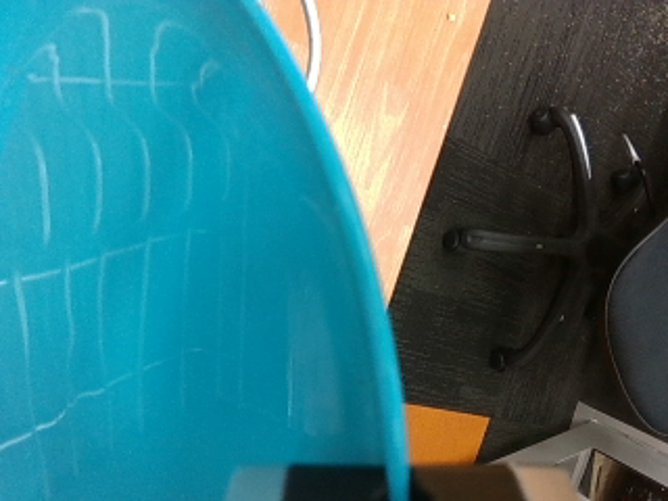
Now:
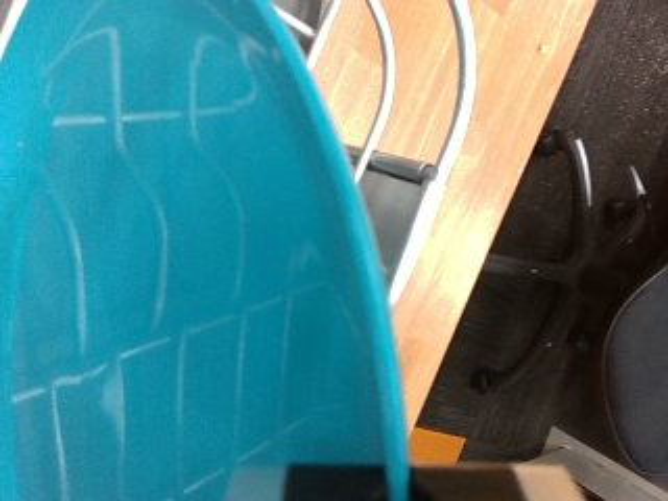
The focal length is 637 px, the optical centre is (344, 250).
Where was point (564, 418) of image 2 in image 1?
[589, 392]
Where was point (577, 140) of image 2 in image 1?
[572, 116]
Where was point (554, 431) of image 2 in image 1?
[580, 406]
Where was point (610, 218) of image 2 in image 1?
[617, 190]
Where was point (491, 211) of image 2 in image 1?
[421, 165]
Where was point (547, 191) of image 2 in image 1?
[549, 168]
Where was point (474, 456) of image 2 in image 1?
[500, 435]
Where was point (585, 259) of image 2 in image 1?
[590, 231]
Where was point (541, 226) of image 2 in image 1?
[546, 203]
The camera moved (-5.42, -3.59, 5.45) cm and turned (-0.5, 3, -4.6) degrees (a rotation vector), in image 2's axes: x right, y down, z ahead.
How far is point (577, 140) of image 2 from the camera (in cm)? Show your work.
Same point in image 1: (572, 116)
Lens distortion: small
With the camera's turn undone = (572, 116) rotated by (0.5, -3, 4.6) degrees = (545, 130)
Shift in x = 545 - 577 = -32 px
Pixels from centre = 545 - 344 = 201 px
Depth = (focal length * move right - pixels from centre * move ahead) / shift = (637 * (-5.42) - 201 * 5.45) / (-32) = (-3452.54 - 1095.45) / (-32) = -4547.99 / (-32) = 142.1 cm
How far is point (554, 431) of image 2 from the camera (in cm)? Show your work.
Same point in image 1: (580, 406)
Lens distortion: small
With the camera's turn undone = (580, 406) rotated by (0.5, -3, 4.6) degrees = (530, 414)
Shift in x = 530 - 554 = -24 px
Pixels from centre = 530 - 344 = 186 px
Depth = (focal length * move right - pixels from centre * move ahead) / shift = (637 * (-5.42) - 186 * 5.45) / (-24) = (-3452.54 - 1013.7) / (-24) = -4466.24 / (-24) = 186.1 cm
